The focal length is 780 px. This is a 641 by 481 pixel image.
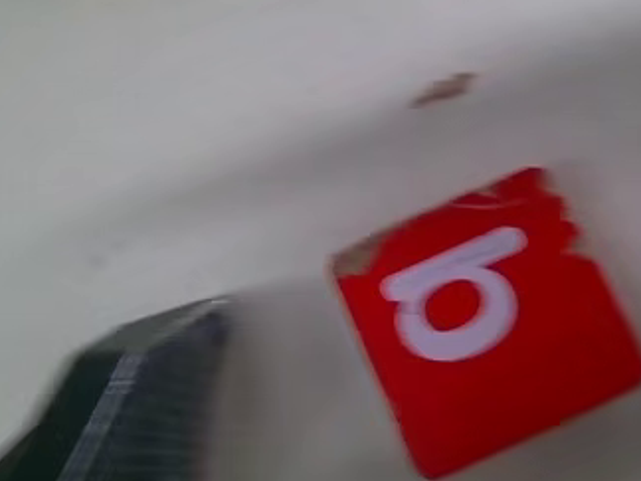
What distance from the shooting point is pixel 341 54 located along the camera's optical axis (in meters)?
0.119

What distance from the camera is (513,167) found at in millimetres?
110

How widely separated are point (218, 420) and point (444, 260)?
0.036 m

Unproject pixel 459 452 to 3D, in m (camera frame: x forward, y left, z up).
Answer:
(0.093, -0.017, -0.026)

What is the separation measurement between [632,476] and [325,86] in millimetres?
69

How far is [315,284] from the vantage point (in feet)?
0.357

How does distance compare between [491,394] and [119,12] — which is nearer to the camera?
[491,394]

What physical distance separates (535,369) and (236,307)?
41 millimetres

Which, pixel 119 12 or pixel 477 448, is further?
pixel 119 12

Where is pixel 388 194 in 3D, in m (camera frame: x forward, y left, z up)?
(0.112, -0.010, 0.006)

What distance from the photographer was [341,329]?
0.350 feet

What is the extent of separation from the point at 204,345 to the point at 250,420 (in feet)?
0.058

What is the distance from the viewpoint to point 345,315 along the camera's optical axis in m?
0.107

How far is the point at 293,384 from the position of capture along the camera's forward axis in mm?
105

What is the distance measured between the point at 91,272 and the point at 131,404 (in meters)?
0.045

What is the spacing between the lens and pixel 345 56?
0.388 ft

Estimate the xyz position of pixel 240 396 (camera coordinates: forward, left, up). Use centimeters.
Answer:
(10.5, 1.0, -2.1)

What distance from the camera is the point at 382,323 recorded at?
0.098m

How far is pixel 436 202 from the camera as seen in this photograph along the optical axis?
0.362ft

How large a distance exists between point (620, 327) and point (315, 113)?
53 mm
